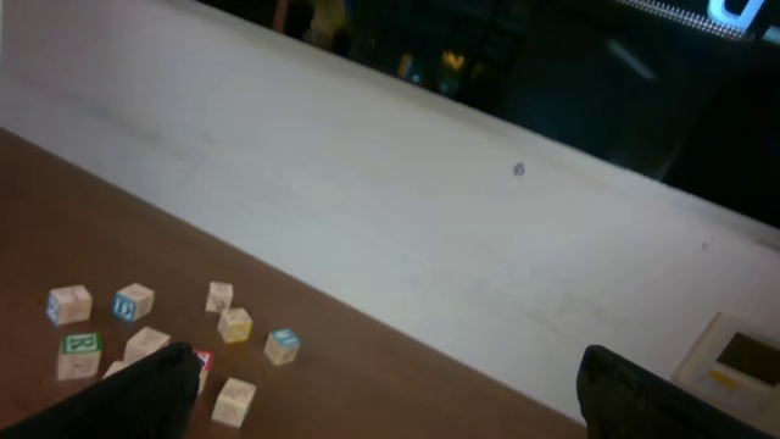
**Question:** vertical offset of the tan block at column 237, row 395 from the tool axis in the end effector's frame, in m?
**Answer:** Down: 0.26 m.

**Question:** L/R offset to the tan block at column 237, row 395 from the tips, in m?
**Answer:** Left: 0.15 m.

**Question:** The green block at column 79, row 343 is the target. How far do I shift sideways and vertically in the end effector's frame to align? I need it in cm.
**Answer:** Left: 30 cm, down: 20 cm.

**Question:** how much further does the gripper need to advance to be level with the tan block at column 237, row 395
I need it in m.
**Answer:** ~0.21 m.

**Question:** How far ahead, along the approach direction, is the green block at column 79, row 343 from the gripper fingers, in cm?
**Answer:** ~22 cm.

